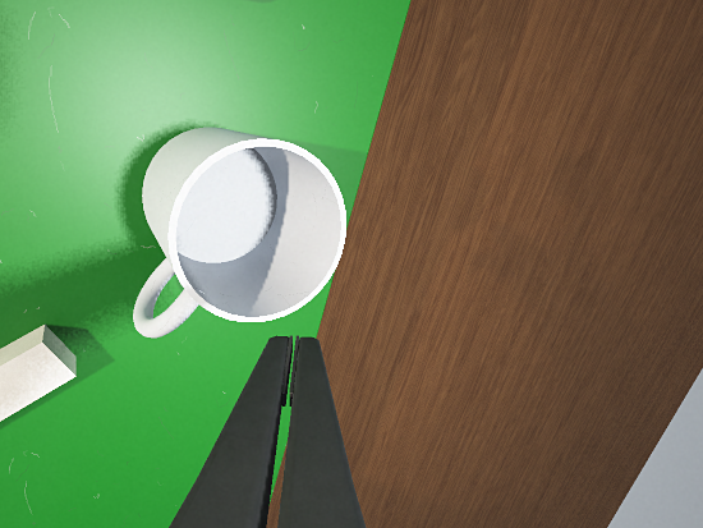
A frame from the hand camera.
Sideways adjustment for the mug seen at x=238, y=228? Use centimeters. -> Left: 5.0 centimeters
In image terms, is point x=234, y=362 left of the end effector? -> Yep
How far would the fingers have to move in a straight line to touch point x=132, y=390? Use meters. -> 0.198 meters
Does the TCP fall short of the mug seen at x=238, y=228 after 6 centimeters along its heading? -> Yep
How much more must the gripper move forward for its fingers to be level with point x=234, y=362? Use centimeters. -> 12.4 centimeters
